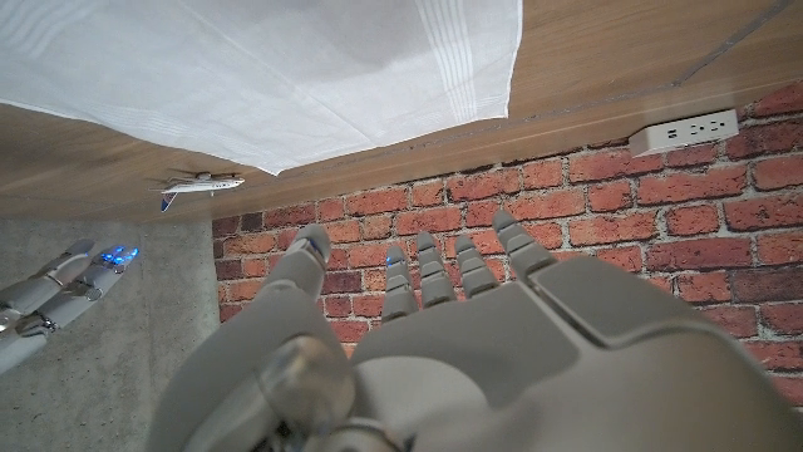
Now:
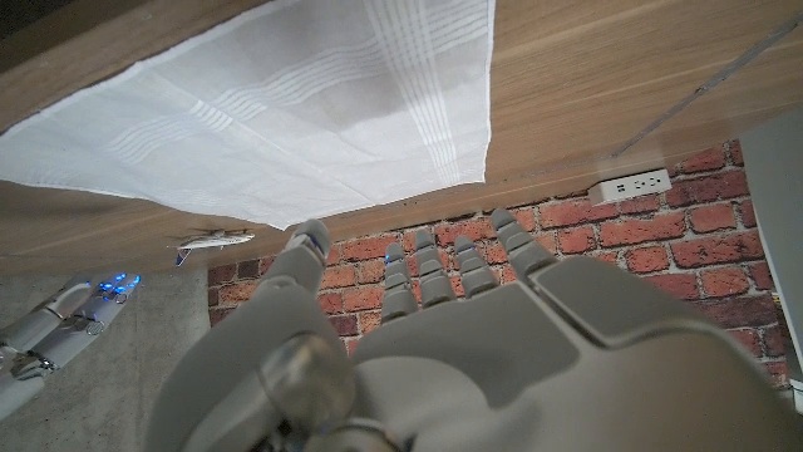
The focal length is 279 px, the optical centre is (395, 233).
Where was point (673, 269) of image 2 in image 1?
[723, 232]
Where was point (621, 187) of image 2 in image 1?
[673, 133]
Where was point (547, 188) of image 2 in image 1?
[581, 134]
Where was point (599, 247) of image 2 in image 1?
[635, 206]
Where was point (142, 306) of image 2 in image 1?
[147, 255]
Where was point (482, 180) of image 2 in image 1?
[504, 115]
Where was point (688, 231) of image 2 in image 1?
[748, 188]
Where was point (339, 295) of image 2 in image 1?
[343, 251]
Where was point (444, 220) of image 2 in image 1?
[458, 172]
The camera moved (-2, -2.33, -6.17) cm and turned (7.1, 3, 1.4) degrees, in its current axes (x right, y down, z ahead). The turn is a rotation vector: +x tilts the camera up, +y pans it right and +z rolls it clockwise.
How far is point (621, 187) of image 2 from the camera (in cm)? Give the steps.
Same point in image 1: (673, 133)
Lens distortion: small, but non-square pixels can throw off triangulation
Depth by eye ≈ 65.3 cm
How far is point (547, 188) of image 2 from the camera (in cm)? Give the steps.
Same point in image 1: (581, 134)
Lens distortion: small, but non-square pixels can throw off triangulation
Depth by eye ≈ 65.1 cm
